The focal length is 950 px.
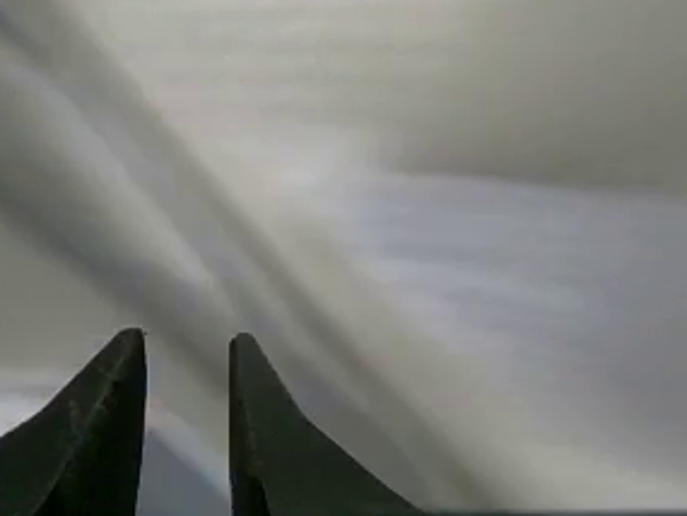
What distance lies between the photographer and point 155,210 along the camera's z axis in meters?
0.19

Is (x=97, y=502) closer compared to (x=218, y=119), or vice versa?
(x=97, y=502)

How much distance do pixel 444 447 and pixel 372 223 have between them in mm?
50

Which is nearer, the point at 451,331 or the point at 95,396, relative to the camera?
the point at 95,396

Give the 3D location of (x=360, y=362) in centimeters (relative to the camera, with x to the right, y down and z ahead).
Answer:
(0.3, 2.1, 19.0)

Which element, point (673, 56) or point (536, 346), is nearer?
point (673, 56)

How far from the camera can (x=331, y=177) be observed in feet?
0.57

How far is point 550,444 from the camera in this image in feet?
0.60

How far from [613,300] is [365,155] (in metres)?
0.05

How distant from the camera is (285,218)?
7.10 inches

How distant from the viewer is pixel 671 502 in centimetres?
18.1

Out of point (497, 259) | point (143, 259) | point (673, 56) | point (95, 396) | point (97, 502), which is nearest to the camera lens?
point (97, 502)

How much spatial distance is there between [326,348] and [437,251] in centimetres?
3.3

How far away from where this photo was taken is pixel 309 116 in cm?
16.9

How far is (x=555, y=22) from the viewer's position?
148 millimetres

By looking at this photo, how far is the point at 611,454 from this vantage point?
0.18 meters

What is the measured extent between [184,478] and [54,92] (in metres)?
0.09

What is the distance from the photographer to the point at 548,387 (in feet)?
0.58

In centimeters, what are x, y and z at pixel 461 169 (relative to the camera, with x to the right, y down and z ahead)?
(1.9, -1.5, 16.4)

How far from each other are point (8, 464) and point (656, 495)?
13.0 cm

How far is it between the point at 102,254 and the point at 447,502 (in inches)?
3.46

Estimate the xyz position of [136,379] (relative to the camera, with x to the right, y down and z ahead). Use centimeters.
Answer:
(-2.9, 1.7, 12.8)

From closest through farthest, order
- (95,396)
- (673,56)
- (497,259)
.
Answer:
(95,396)
(673,56)
(497,259)
